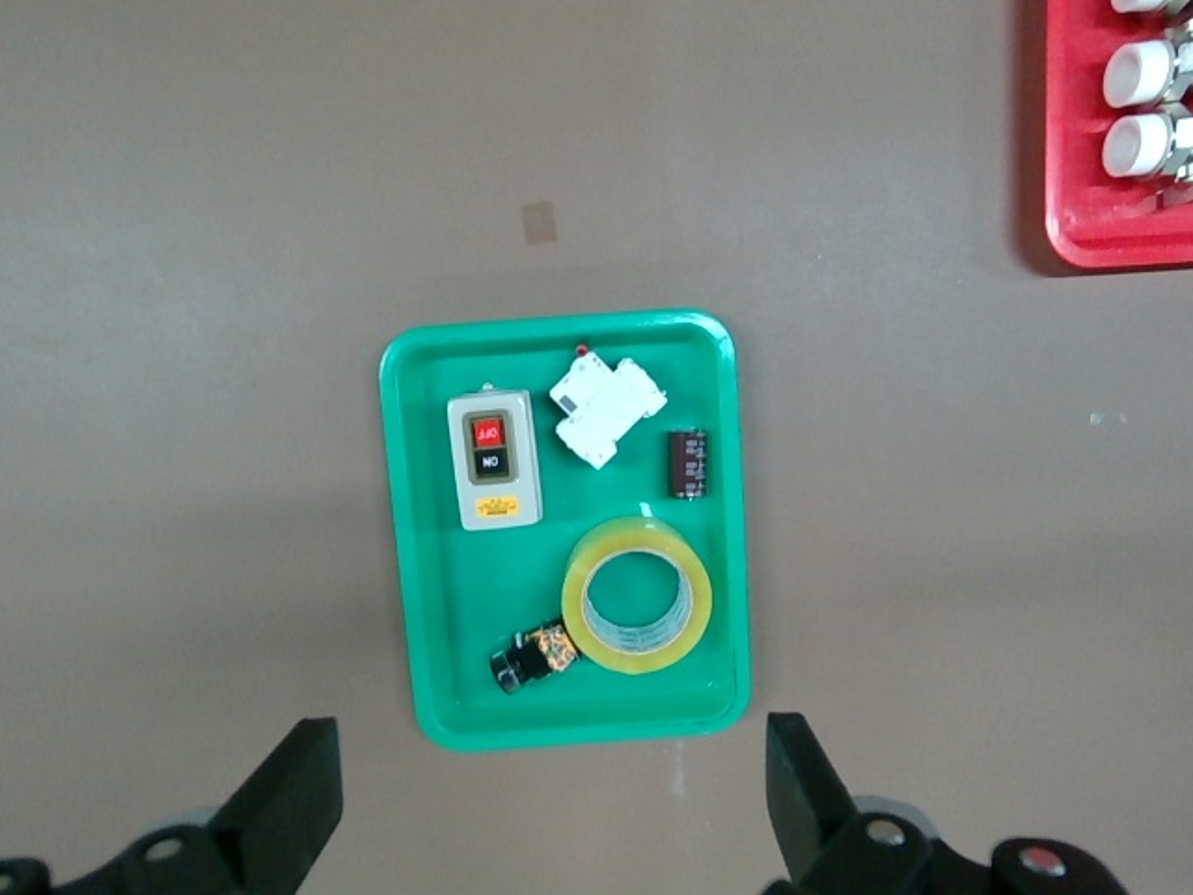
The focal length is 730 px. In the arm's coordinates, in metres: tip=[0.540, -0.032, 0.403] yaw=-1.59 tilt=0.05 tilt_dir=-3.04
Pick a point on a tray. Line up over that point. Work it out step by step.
Tray: pixel (474, 586)
Spot straight below the gripper: (586, 461)
Offset right in the image ~ -0.092 m
Offset up in the image ~ -0.099 m
Image right, in the arm's axes = (cos(yaw), sin(yaw)) = (cos(-1.59), sin(-1.59)) = (-0.019, -1.000)
Image up, in the arm's axes = (-sin(yaw), cos(yaw)) = (1.000, -0.019)
Move = offset right * image right + offset up * image up = -0.092 * (-0.019, -1.000) + (-0.099) * (1.000, -0.019) = (-0.097, 0.094) m
New position = tip + move = (0.540, -0.032) + (-0.097, 0.094) = (0.443, 0.062) m
Length of the move = sqrt((-0.097)**2 + 0.094**2) = 0.135 m
Lined up before moving (within 0.02 m)? 0.135 >= 0.02, so no
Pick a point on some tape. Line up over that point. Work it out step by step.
Tape: pixel (623, 647)
Spot straight below the gripper: (586, 461)
Offset right in the image ~ 0.026 m
Offset up in the image ~ -0.137 m
Image right, in the arm's axes = (cos(yaw), sin(yaw)) = (cos(-1.59), sin(-1.59)) = (-0.019, -1.000)
Image up, in the arm's axes = (-sin(yaw), cos(yaw)) = (1.000, -0.019)
Move = offset right * image right + offset up * image up = 0.026 * (-0.019, -1.000) + (-0.137) * (1.000, -0.019) = (-0.137, -0.023) m
New position = tip + move = (0.540, -0.032) + (-0.137, -0.023) = (0.403, -0.055) m
Length of the move = sqrt((-0.137)**2 + (-0.023)**2) = 0.139 m
Lined up before moving (within 0.02 m)? 0.139 >= 0.02, so no
